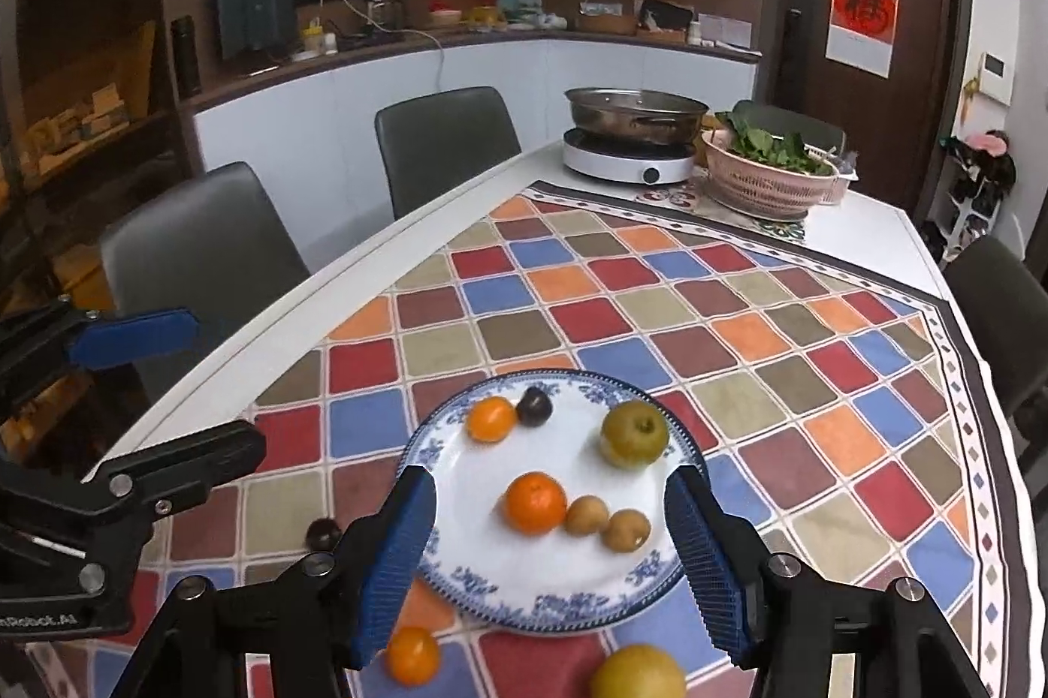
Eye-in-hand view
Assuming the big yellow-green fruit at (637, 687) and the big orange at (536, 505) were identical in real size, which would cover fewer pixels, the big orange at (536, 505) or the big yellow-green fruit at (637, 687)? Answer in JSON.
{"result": "the big orange"}
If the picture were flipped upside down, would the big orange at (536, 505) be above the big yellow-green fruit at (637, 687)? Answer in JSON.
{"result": "no"}
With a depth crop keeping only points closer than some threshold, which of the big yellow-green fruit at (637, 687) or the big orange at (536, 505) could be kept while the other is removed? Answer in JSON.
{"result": "the big yellow-green fruit"}
